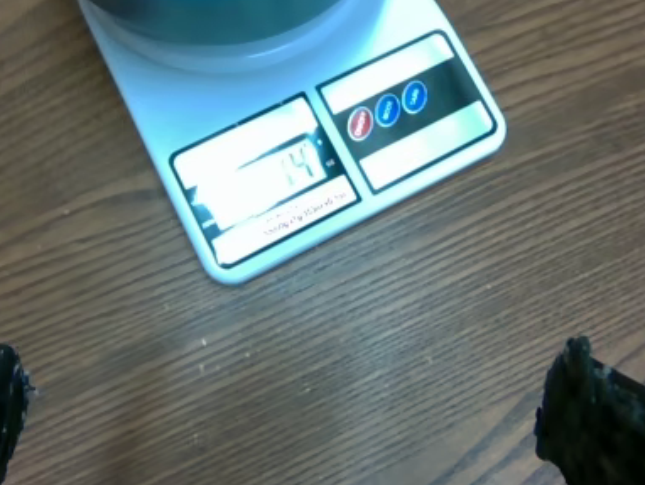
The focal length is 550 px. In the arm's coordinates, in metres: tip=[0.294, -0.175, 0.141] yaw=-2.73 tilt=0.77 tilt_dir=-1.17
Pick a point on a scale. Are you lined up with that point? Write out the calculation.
Scale: at (304, 124)
Going straight down, the gripper lands at: (284, 369)
Gap right in the image ≈ 0.007 m
Gap up in the image ≈ 0.104 m
Image right, in the arm's axes = (cos(yaw), sin(yaw)) = (cos(-2.73), sin(-2.73)) = (-0.916, -0.400)
Image up, in the arm's axes = (-sin(yaw), cos(yaw)) = (0.400, -0.916)
Move = gap right · image right + gap up · image up = 0.007 · (-0.916, -0.400) + 0.104 · (0.400, -0.916) = (0.035, -0.098) m
New position = tip + move = (0.294, -0.175) + (0.035, -0.098) = (0.329, -0.273) m
Length of the move = √(0.035² + (-0.098)²) = 0.104 m
Lined up (within 0.02 m)? 0.104 ≥ 0.02, so no
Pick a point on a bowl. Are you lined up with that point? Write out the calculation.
Bowl: at (245, 14)
Going straight down, the gripper lands at: (284, 369)
Gap right in the image ≈ -0.016 m
Gap up in the image ≈ 0.116 m
Image right, in the arm's axes = (cos(yaw), sin(yaw)) = (cos(-2.73), sin(-2.73)) = (-0.916, -0.400)
Image up, in the arm's axes = (-sin(yaw), cos(yaw)) = (0.400, -0.916)
Move = gap right · image right + gap up · image up = -0.016 · (-0.916, -0.400) + 0.116 · (0.400, -0.916) = (0.061, -0.100) m
New position = tip + move = (0.294, -0.175) + (0.061, -0.100) = (0.355, -0.275) m
Length of the move = √(0.061² + (-0.100)²) = 0.117 m
Lined up (within 0.02 m)? 0.117 ≥ 0.02, so no
